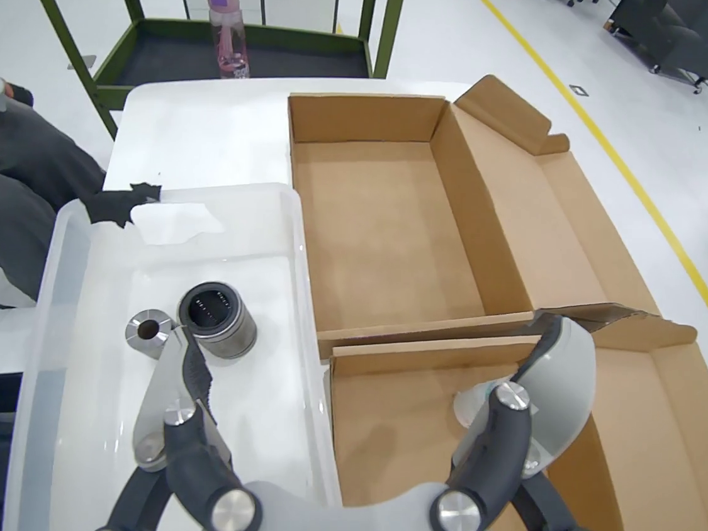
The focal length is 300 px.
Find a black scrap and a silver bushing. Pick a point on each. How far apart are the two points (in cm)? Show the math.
Black scrap: at (114, 204), depth ≈ 25.0 cm
Silver bushing: at (150, 330), depth ≈ 26.3 cm
Difference in the image plane ≈ 11.1 cm
Depth difference = 26.3 - 25.0 = 1.3 cm
Straight-line distance = sqrt(difference in the image plane^2 + depth difference^2) = sqrt(11.1^2 + 1.3^2) = 11.2 cm
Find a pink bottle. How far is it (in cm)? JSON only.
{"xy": [228, 31], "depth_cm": 65.2}
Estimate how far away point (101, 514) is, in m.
0.240
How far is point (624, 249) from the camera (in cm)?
41.3
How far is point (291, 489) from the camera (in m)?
0.264
